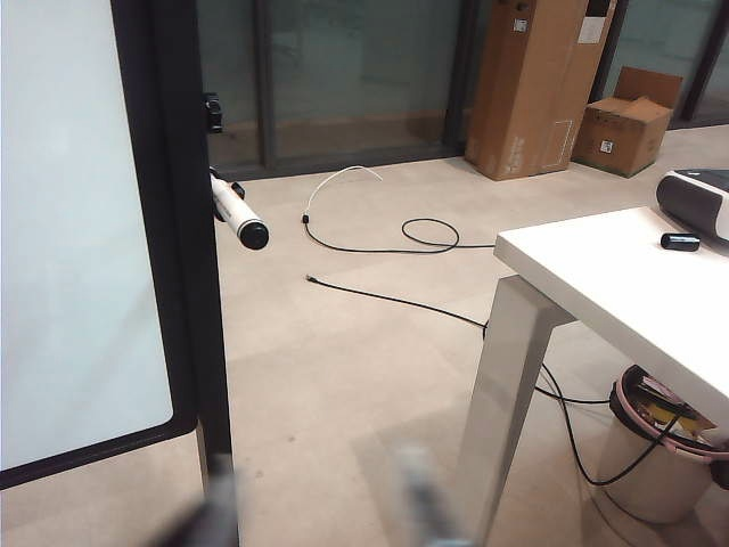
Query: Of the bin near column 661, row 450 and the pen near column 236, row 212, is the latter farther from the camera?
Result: No
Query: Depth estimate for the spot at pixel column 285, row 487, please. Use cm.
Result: 108.1 cm
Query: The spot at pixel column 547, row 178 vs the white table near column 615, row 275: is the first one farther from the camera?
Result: Yes
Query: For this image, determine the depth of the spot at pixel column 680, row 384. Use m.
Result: 0.358 m
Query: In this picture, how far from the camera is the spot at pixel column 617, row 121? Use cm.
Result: 288.8 cm
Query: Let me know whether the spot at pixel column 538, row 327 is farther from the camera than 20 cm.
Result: Yes
